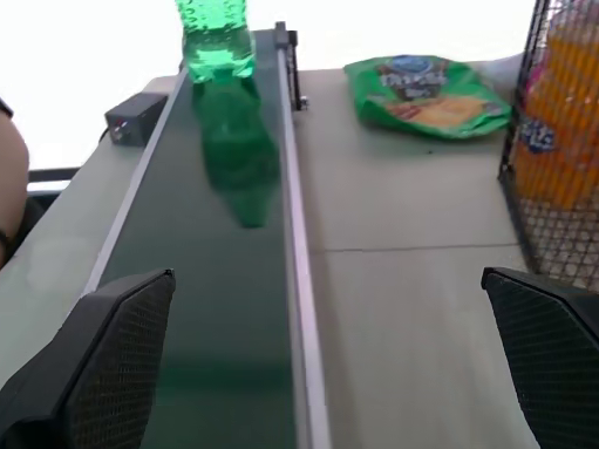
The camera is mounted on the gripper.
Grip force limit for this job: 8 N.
Depth of the point at column 211, row 15 from the viewer? [centimeters] Round it.
38 centimeters
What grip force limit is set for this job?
8 N
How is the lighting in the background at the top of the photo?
The background is very bright and washed out to white.
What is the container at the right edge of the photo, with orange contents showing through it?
A black wire mesh basket
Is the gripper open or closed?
The gripper is open, with its two black fingers wide apart.
